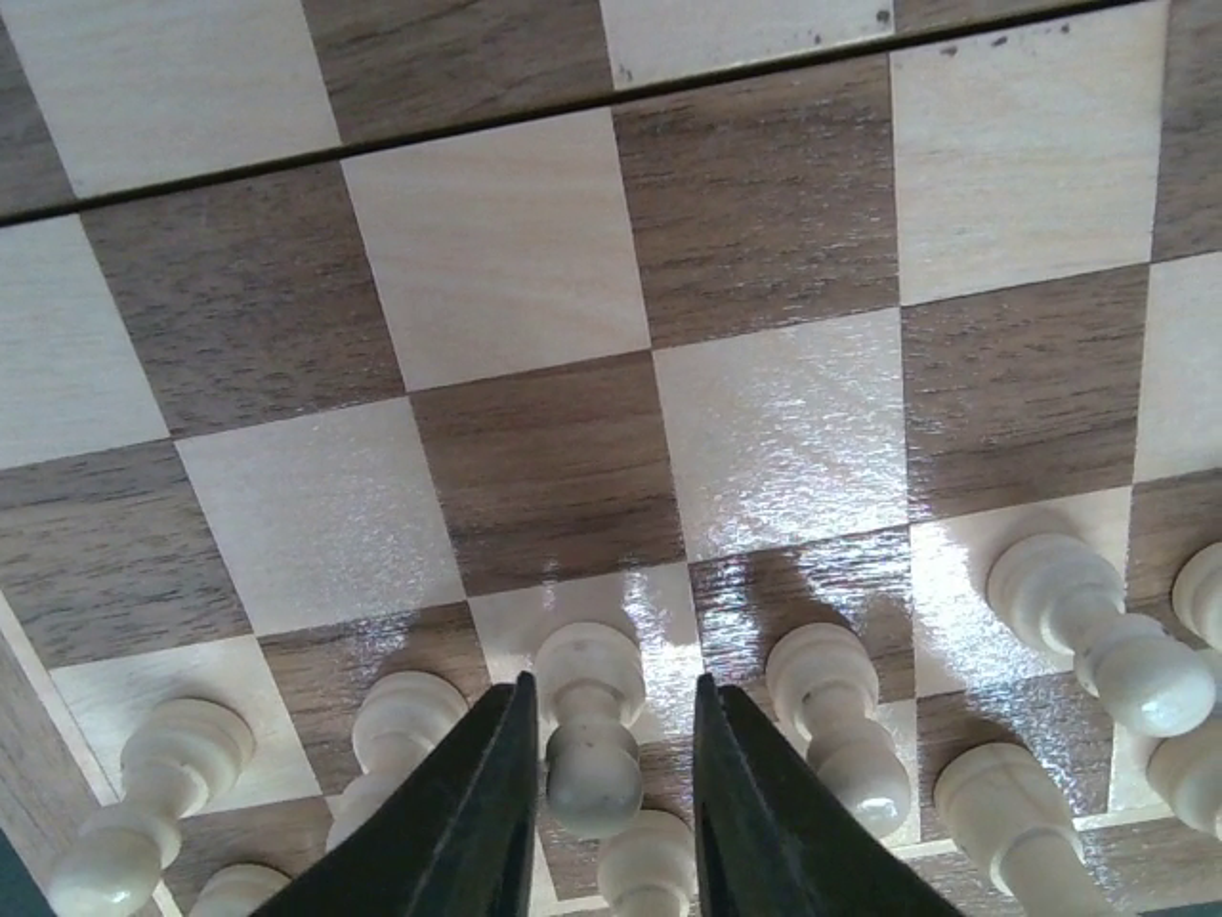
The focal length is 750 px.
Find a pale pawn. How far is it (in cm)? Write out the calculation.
Position in the image: (587, 667)
Opposite edges: (584, 624), (604, 837)
Apparent size = √((604 - 584)² + (837 - 624)²) = 214 px
Physical size ≈ 2.8 cm
Distance from the camera = focal length · physical size / apparent size = 750 · 2.8 / 214 = 9.8 cm
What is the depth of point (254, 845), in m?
0.118
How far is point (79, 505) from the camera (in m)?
0.096
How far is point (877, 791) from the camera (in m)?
0.085
